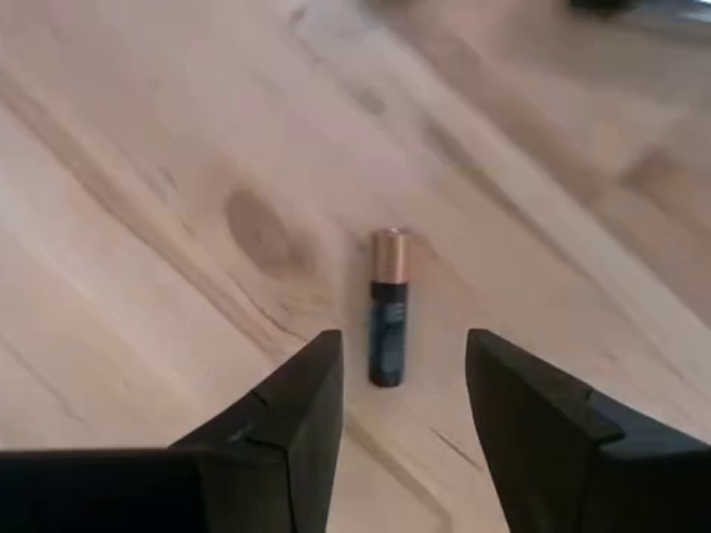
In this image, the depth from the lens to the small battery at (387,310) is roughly 131 mm.
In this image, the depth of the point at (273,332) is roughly 149 mm.
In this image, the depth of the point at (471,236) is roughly 123 mm.
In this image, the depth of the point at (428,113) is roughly 120 mm.
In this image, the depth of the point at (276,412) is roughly 67 mm.
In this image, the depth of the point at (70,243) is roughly 167 mm.
